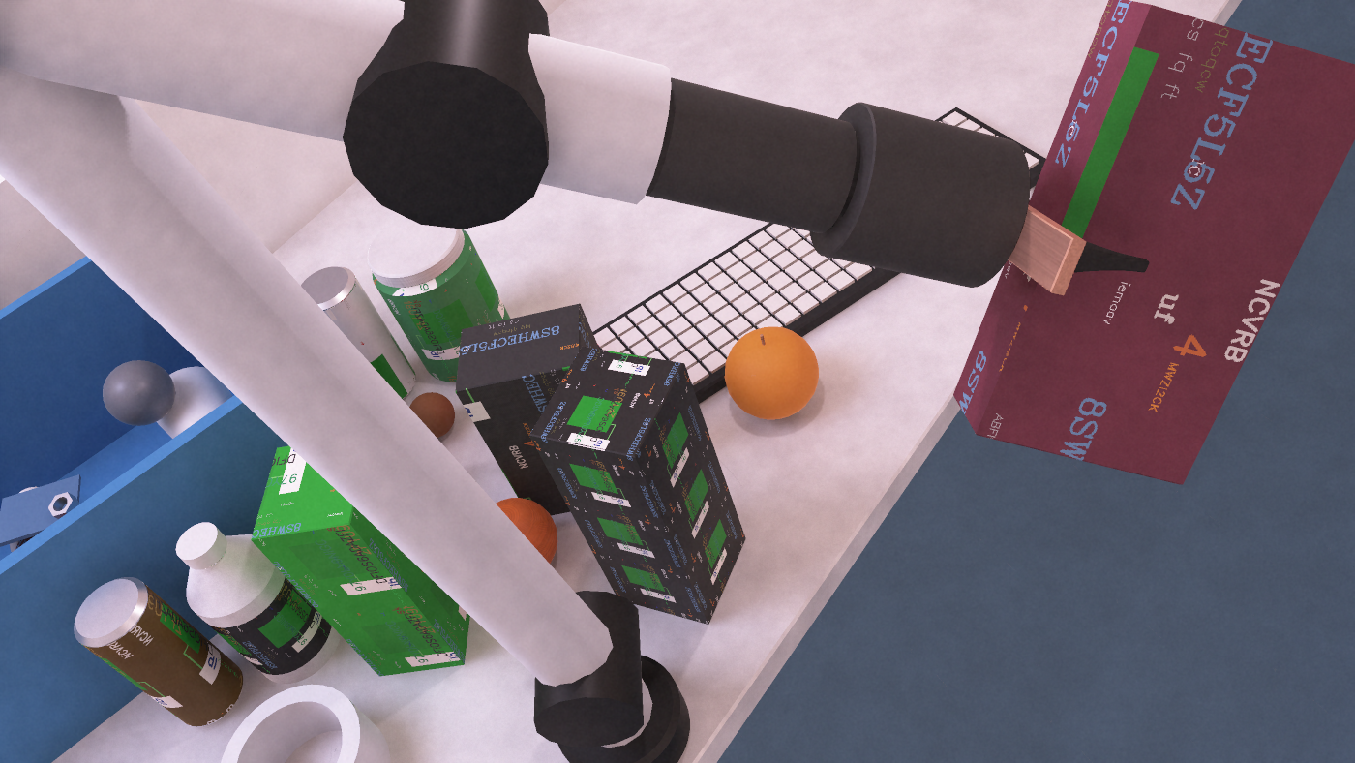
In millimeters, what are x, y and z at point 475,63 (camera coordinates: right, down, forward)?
(-61, -97, 339)

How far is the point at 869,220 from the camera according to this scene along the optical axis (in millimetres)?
398

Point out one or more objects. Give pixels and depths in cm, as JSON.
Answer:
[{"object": "ball", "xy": [435, 412], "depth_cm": 94.5}]

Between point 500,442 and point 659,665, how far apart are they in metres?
0.200

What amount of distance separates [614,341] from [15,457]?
1.830 ft

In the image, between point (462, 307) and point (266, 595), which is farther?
point (462, 307)

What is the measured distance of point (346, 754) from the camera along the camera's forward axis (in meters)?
0.734

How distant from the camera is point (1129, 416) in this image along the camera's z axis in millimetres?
461

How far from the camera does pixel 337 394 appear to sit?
18.24 inches

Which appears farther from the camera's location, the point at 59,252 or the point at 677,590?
the point at 59,252

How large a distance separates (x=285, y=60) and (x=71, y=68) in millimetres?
64

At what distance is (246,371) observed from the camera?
0.438 m

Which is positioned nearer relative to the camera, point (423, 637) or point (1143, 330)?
point (1143, 330)

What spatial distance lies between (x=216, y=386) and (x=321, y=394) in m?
0.607

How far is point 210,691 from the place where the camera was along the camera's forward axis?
0.812 metres

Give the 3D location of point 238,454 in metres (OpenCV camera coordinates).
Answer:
(-0.323, 0.054, 0.821)

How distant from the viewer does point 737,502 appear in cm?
85.1

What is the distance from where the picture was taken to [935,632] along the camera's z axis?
4.624 feet
